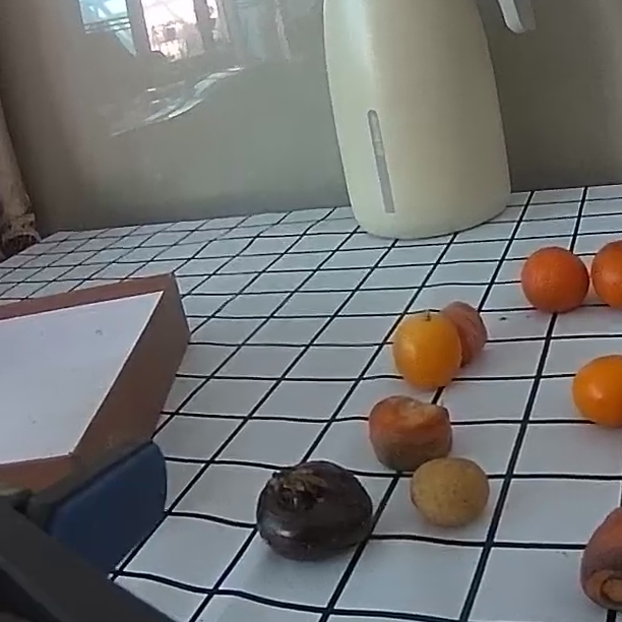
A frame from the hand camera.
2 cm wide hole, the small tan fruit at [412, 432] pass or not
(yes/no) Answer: No.
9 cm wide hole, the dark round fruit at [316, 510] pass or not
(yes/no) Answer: Yes.
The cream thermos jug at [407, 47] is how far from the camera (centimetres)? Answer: 55.2 cm.
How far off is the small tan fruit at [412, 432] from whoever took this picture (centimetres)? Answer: 31.0 cm.
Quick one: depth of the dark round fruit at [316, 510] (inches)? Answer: 10.5 in.
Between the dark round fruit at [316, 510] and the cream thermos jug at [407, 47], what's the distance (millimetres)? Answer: 383 mm.
